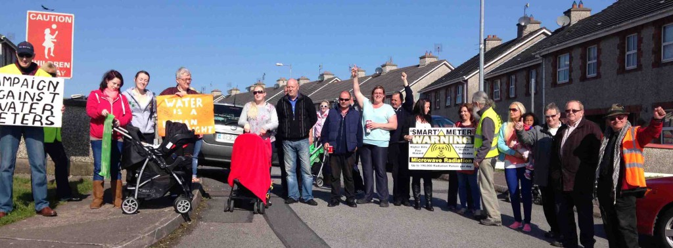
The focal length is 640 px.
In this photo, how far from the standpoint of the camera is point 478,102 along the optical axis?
30.6 ft

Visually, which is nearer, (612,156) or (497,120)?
(612,156)

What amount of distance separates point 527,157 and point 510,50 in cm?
3919

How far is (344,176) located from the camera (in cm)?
1037

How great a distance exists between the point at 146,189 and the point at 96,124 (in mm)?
1182

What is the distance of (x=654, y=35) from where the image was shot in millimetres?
24969

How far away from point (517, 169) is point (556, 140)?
54.8 inches

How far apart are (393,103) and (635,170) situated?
5035 mm

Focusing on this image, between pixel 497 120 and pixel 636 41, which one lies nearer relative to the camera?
pixel 497 120

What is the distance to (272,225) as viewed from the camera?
837 centimetres

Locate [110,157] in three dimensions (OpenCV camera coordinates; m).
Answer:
(-2.96, 0.44, 8.39)

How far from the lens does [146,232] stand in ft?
22.1

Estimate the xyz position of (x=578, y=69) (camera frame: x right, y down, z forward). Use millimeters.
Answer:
(11868, -2657, 31500)

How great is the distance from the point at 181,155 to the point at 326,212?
233cm

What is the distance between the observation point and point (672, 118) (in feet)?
76.5

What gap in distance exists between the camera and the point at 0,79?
7559 mm

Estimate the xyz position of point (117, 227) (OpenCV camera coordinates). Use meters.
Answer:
(-2.41, 1.14, 7.05)

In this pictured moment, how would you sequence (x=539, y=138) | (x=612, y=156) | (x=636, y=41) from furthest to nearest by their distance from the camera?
(x=636, y=41)
(x=539, y=138)
(x=612, y=156)

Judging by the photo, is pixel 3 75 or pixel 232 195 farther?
pixel 232 195

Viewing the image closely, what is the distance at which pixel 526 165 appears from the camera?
28.3 feet

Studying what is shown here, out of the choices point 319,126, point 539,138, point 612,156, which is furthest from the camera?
point 319,126

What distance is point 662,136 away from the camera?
24.7 metres

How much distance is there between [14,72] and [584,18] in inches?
1418
